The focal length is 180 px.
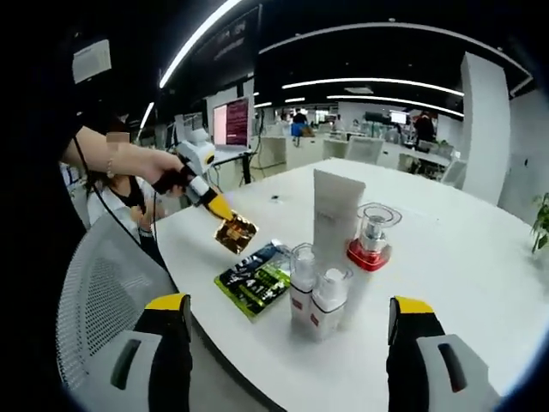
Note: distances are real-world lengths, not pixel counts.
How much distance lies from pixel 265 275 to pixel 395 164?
7.872ft

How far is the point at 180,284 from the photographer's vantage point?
0.275 m

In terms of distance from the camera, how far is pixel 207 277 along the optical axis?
29.6 centimetres

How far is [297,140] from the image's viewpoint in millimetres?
2906

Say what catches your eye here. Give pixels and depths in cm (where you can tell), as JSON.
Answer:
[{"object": "red-based jar", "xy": [371, 238], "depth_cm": 14.3}, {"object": "white bench", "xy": [446, 283]}, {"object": "green sachet", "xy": [254, 282], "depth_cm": 28.3}, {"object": "white tube", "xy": [333, 212], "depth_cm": 17.4}, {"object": "gold sachet", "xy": [236, 233], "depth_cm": 31.4}]

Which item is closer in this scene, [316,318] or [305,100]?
[316,318]

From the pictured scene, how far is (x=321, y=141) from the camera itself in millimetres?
2589

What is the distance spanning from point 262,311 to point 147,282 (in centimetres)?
20.1

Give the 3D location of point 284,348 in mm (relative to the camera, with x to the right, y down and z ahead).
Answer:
(-2, 170, 183)

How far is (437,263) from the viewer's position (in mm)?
275

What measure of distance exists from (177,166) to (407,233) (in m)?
0.538

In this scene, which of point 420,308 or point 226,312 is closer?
point 420,308

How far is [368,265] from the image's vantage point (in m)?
0.144

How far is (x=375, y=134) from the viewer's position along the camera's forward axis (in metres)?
4.381

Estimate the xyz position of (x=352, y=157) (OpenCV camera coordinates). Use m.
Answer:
(0.711, -0.600, 1.755)

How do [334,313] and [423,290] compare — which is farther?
[423,290]

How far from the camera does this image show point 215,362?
16.2cm

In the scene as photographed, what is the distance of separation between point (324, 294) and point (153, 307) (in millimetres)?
134
